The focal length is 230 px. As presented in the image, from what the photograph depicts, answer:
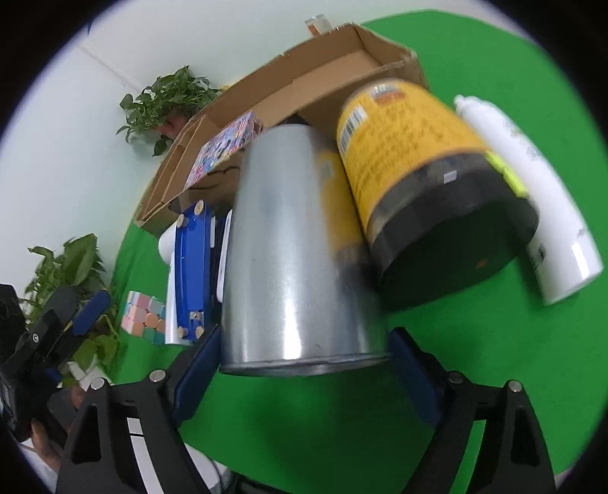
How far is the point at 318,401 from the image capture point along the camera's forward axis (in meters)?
0.136

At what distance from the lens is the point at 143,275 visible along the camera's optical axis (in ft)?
1.311

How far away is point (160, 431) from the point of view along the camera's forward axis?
0.040 meters

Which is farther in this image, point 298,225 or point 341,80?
point 341,80

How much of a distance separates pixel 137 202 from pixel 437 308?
3.426ft

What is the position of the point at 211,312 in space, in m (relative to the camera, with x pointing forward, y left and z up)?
(0.185, 0.080, -0.045)

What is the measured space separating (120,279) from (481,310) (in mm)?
762

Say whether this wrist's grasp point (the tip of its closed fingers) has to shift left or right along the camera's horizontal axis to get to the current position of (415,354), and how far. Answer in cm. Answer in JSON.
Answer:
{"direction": "right", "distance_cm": 4.2}

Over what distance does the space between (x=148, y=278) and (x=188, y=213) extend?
258 mm

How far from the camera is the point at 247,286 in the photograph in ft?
0.301

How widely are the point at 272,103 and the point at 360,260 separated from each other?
16.90 inches

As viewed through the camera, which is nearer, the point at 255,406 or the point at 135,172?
the point at 255,406

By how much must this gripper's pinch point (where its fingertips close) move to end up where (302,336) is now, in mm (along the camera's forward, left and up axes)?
(-52, 2, 10)

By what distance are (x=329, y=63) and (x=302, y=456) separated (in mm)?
584

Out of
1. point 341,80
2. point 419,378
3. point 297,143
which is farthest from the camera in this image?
point 341,80

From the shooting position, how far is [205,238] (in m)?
0.196

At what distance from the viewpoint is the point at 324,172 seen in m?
0.111

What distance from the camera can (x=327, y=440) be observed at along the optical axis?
11.9cm

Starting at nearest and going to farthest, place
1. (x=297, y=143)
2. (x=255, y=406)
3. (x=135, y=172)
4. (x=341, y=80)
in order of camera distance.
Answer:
(x=297, y=143) < (x=255, y=406) < (x=341, y=80) < (x=135, y=172)

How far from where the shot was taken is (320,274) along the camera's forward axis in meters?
0.088

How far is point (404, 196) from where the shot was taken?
74mm

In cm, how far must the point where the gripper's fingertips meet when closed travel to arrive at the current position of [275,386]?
6.7

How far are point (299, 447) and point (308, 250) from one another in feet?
0.454

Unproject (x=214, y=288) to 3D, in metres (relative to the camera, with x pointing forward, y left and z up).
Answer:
(0.191, 0.079, -0.025)

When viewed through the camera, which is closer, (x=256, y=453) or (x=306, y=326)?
(x=306, y=326)

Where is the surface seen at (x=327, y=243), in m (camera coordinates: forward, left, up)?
(0.093, -0.009, 0.007)

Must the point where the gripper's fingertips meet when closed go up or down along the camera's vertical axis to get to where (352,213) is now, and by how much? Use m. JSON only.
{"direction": "up", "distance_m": 0.058}
